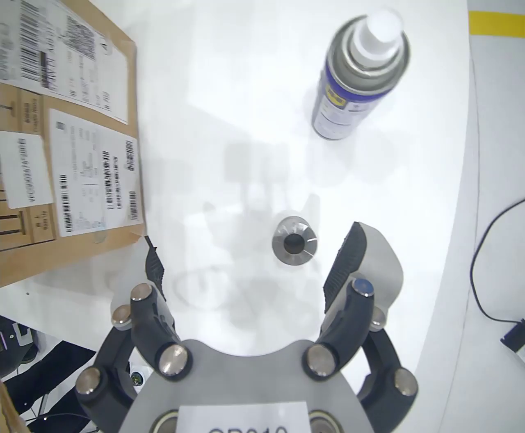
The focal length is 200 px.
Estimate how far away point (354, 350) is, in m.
0.063
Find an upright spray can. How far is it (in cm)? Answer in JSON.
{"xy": [360, 77], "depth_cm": 9.9}
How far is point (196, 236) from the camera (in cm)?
24.1
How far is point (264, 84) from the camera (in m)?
0.204
